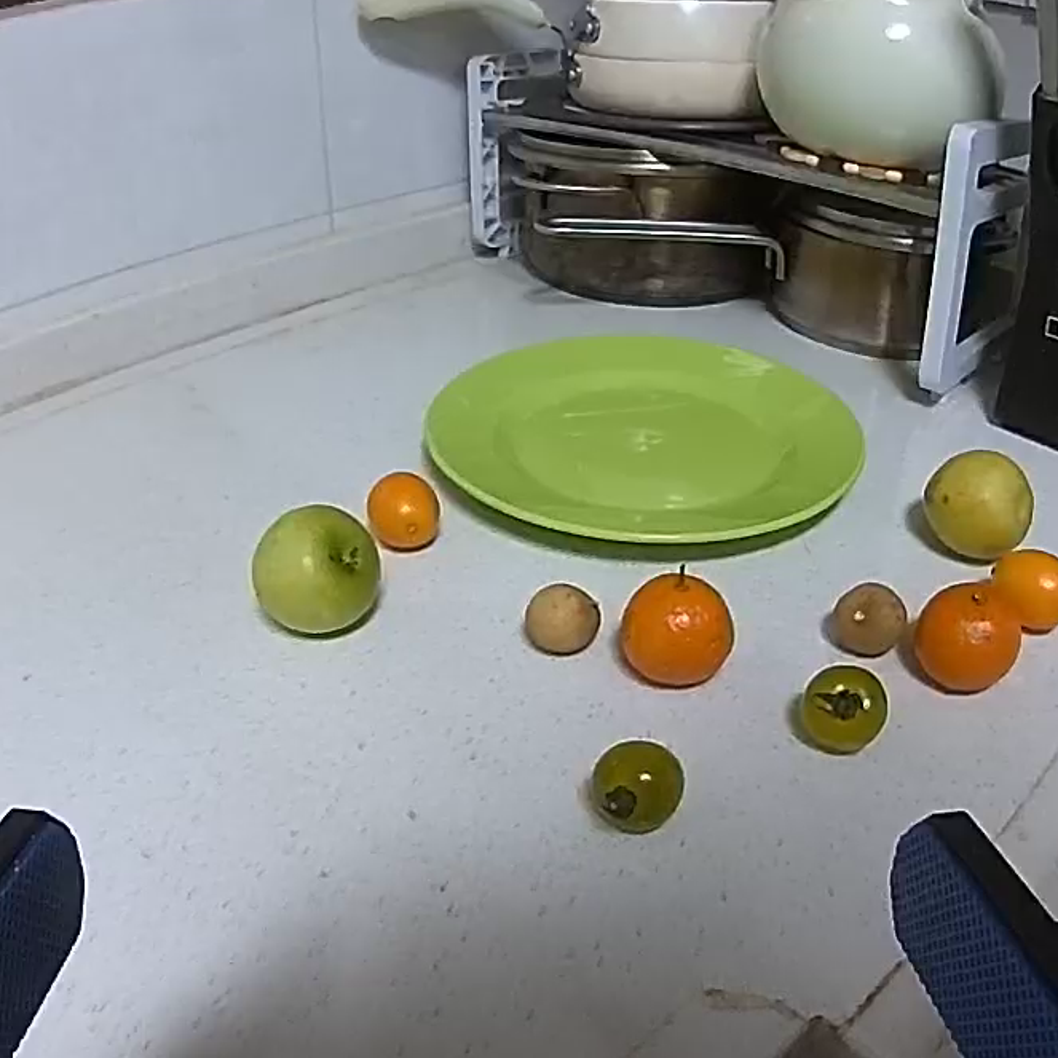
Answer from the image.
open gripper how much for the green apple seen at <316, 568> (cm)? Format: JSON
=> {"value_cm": 4.9}
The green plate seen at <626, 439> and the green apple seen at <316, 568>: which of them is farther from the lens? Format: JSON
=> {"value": "green plate"}
